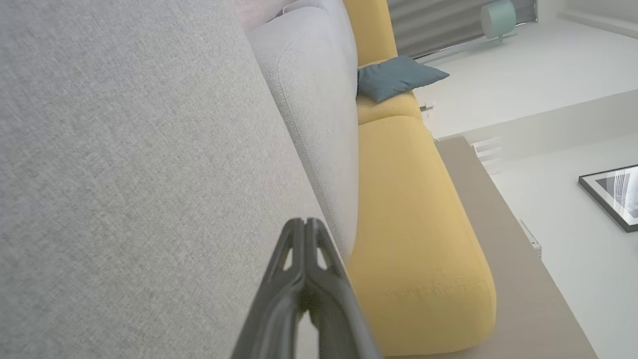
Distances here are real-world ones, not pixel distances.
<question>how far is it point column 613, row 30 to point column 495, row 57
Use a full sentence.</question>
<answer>A straight line from point column 613, row 30 to point column 495, row 57 would be 86 cm long.</answer>
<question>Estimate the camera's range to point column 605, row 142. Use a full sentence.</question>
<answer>Point column 605, row 142 lies at roughly 190 cm from the camera.</answer>
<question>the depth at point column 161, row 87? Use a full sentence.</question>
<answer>The depth at point column 161, row 87 is 21 cm.</answer>
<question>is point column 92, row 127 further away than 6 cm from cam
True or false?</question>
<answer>True</answer>
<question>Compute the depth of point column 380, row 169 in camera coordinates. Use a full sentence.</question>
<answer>Point column 380, row 169 lies at roughly 130 cm from the camera.</answer>
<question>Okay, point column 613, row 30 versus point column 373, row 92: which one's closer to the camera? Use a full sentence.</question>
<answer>Point column 613, row 30 and point column 373, row 92 differ in depth, and the closer of them is point column 373, row 92.</answer>
